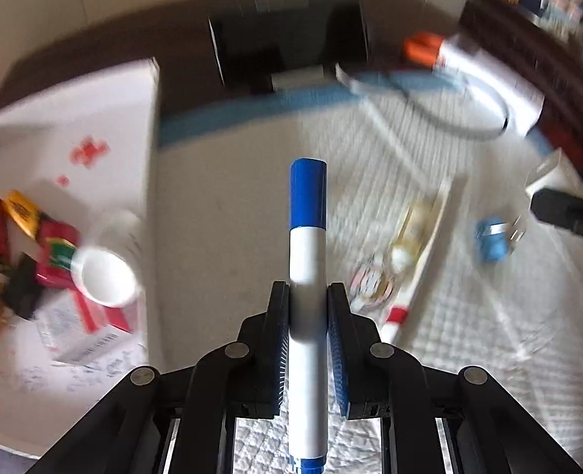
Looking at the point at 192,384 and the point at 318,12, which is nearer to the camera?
the point at 192,384

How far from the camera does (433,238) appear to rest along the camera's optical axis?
20.2 cm

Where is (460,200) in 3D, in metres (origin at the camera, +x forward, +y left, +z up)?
(0.234, -0.144, 0.030)

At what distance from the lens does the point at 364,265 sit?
197 millimetres

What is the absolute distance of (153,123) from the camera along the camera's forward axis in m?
0.20

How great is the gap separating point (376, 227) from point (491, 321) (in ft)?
0.38

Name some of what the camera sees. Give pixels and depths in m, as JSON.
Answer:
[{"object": "blue cap", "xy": [308, 195], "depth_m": 0.126}, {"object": "long white box", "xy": [429, 243], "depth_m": 0.201}, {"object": "quilted white mat", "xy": [485, 318], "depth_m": 0.189}, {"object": "white tray", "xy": [60, 133], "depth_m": 0.239}, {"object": "white cup", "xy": [105, 277], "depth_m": 0.137}, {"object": "round badge", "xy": [371, 285], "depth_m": 0.184}]

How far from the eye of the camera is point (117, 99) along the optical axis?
0.822 ft

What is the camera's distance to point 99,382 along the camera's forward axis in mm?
152

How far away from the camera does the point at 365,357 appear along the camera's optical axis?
0.08 meters

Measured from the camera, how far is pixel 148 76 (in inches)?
9.49

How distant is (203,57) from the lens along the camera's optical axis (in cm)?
30.2

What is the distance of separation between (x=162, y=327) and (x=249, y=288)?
0.201 ft

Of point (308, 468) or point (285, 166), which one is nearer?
point (308, 468)

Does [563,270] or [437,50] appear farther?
[437,50]

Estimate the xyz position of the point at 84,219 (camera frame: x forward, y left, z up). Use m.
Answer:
(0.201, 0.162, 0.011)

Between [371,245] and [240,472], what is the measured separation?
172 mm

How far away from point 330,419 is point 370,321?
9.7cm
